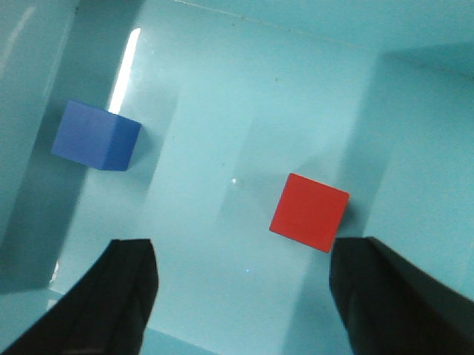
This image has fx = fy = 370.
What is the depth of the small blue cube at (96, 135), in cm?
22.7
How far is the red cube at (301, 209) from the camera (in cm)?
20.8
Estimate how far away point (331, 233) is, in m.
0.208
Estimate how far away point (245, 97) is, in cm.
25.4
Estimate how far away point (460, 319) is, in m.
0.071
